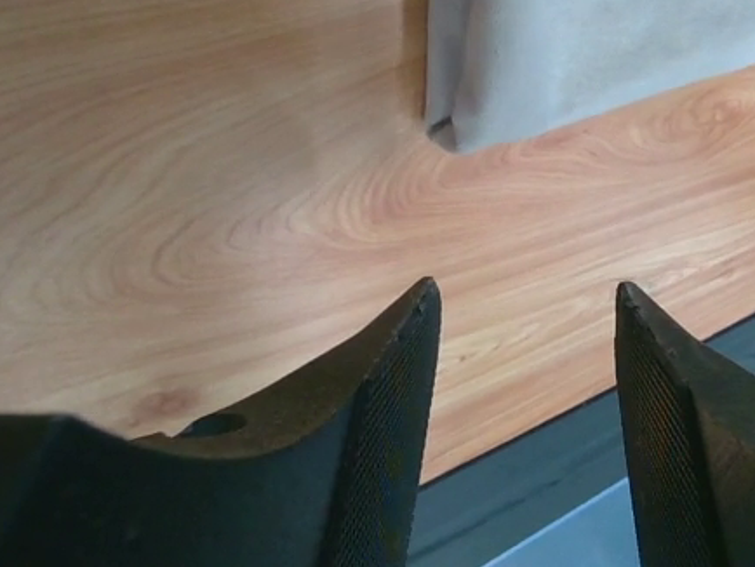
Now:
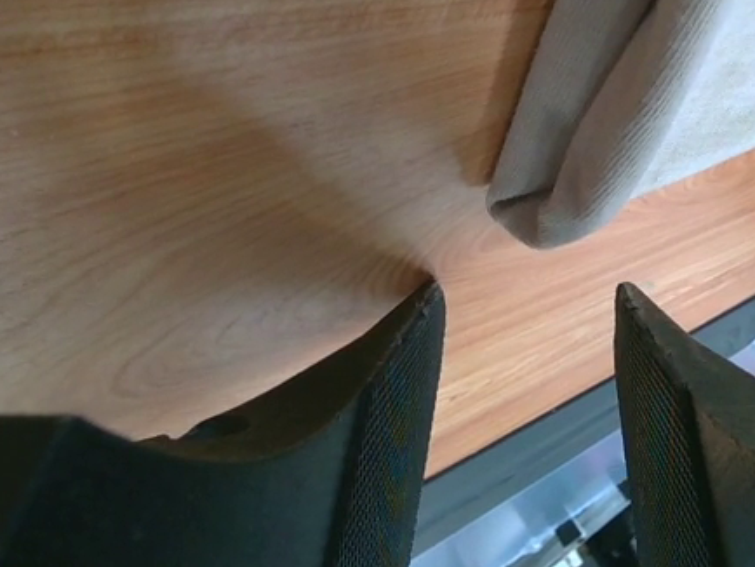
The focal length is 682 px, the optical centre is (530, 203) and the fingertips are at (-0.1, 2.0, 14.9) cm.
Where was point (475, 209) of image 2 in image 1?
[422, 139]
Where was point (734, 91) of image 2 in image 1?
[616, 27]
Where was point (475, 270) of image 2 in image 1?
[442, 206]
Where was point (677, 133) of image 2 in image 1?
[576, 66]
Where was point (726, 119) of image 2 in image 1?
[618, 53]
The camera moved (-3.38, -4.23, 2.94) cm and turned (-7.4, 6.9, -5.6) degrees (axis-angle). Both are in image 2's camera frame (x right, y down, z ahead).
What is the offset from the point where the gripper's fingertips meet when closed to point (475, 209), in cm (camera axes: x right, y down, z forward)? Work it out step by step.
In image 1: (422, 139)
Lens distortion: small
Without the rotation = (422, 139) rotated by (7.4, -6.9, 5.6) degrees = (344, 31)
Shift in y = 31 − 209 = -178 px
Pixels from centre = 31 − 203 = -172 px
Depth = (focal length × move down − pixels from centre × move ahead) / shift = (682 × (-4.23) − (-172) × 2.94) / (-178) = (-2884.86 − (-505.68)) / (-178) = -2379.18 / (-178) = 13.4 cm
Right of the camera = (x − centre x) × depth / focal length = (475 − 530) × 13.4 / 682 = -1.1 cm
Down from the camera = (y − centre y) × depth / focal length = (209 − 203) × 13.4 / 682 = 0.1 cm
Offset = (right, down, depth) − fingertips = (-1.1, 0.1, 13.4) − (-0.1, 2.0, 14.9) = (-1.0, -1.9, -1.5) cm
If I closed now, would that point be between the fingertips? no
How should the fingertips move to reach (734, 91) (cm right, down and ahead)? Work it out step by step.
In image 1: (616, 27)
Lens distortion: small
Without the rotation = (616, 27) rotated by (7.4, -6.9, 5.6) degrees = (557, -63)
Shift in x = 557 − 734 = -177 px
Pixels from centre = 557 − 530 = 27 px
Depth = (focal length × move right − pixels from centre × move ahead) / shift = (682 × (-3.38) − 27 × 2.94) / (-177) = (-2305.16 − 79.38) / (-177) = -2384.54 / (-177) = 13.5 cm
Right of the camera = (x − centre x) × depth / focal length = (734 − 530) × 13.5 / 682 = 4.0 cm
Down from the camera = (y − centre y) × depth / focal length = (91 − 203) × 13.5 / 682 = -2.2 cm
Offset = (right, down, depth) − fingertips = (4.0, -2.2, 13.5) − (-0.1, 2.0, 14.9) = (4.1, -4.2, -1.4) cm
If I closed now, would that point be between the fingertips? no
